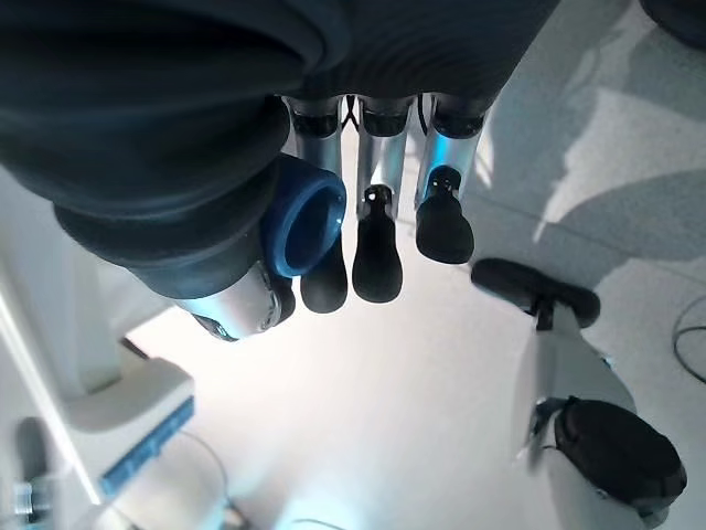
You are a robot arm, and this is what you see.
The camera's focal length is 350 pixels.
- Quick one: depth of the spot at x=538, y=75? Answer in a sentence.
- The estimated depth of the spot at x=538, y=75 from the camera is 0.454m.
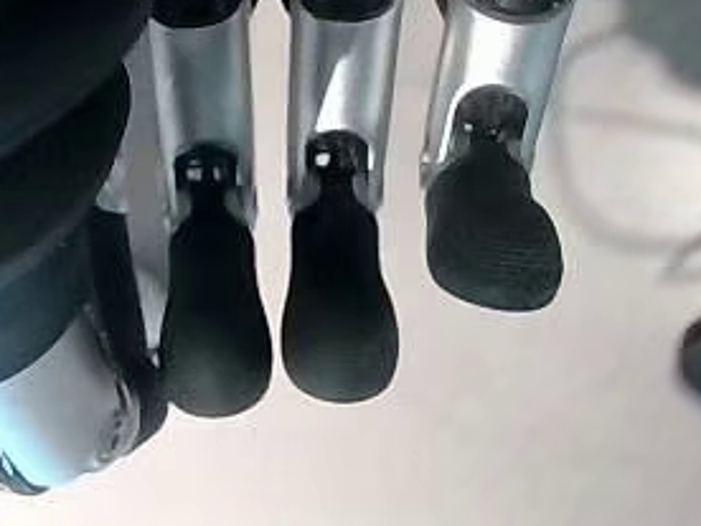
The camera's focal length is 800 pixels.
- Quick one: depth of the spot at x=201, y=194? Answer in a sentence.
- The estimated depth of the spot at x=201, y=194 from the camera is 0.132m.
